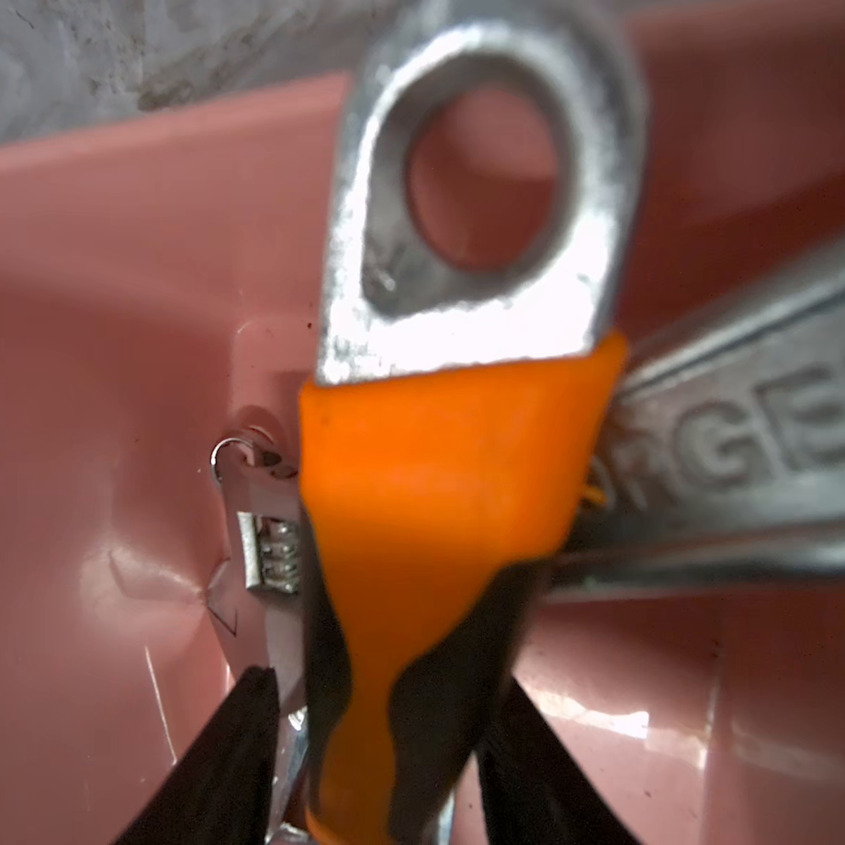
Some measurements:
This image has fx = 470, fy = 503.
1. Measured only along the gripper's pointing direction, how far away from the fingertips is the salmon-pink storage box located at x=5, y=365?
2.2 centimetres
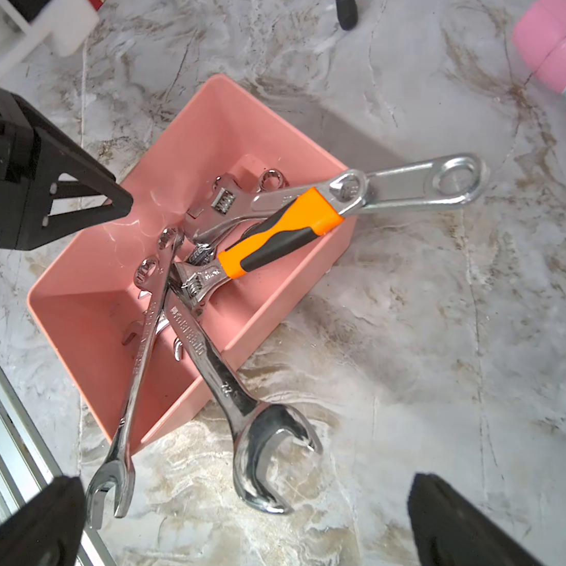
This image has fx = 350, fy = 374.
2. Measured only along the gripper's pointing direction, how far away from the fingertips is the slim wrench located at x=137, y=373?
13.2 centimetres
